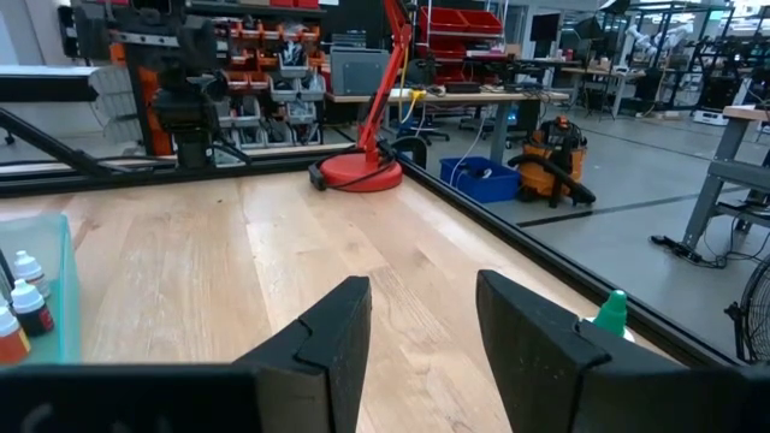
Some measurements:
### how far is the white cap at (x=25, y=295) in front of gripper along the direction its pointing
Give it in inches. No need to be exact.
7 in

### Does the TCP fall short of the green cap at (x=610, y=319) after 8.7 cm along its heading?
No

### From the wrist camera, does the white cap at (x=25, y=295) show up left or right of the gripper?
Left

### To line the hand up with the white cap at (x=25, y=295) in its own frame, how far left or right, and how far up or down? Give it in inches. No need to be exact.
12 in left; 4 in down

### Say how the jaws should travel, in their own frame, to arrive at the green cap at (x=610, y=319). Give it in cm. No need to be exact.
10 cm right; 6 cm down; 7 cm forward

